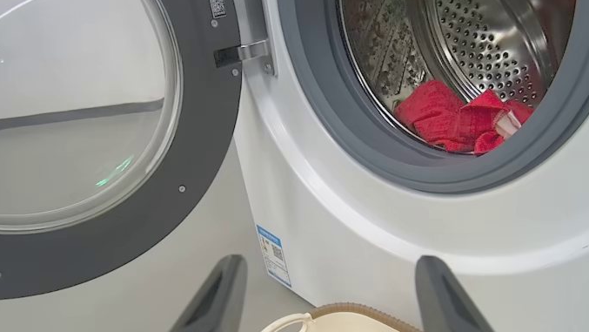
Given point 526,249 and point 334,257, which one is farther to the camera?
point 334,257

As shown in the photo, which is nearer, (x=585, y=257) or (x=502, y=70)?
(x=585, y=257)

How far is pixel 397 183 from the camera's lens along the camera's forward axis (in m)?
0.432

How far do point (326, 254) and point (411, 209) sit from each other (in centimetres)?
16.1

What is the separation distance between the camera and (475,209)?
368 mm

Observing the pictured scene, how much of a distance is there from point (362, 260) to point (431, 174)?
0.153 m

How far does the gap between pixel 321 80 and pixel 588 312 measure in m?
0.324

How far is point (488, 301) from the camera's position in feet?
1.210

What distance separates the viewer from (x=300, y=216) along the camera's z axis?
0.560 meters

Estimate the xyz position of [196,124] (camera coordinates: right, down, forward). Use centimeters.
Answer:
(-10.9, -4.6, 48.6)

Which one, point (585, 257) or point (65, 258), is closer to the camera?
point (585, 257)

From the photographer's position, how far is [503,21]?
1.923 ft

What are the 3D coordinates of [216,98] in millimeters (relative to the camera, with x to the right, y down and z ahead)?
(-87, -75, 490)

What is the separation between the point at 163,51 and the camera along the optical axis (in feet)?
1.458

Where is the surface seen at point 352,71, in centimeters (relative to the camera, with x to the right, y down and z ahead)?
(6.7, -10.8, 49.8)

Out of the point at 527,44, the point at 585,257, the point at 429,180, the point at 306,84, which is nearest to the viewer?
the point at 585,257

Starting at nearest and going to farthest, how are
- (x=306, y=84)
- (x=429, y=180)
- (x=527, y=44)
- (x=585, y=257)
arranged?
(x=585, y=257), (x=429, y=180), (x=306, y=84), (x=527, y=44)

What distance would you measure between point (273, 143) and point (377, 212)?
0.157 m

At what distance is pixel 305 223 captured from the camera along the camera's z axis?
0.557 metres

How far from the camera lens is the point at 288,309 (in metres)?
0.664

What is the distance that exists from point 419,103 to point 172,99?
26.4cm

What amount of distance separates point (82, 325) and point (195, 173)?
1.226 feet

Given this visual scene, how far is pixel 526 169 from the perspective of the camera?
32.2 centimetres
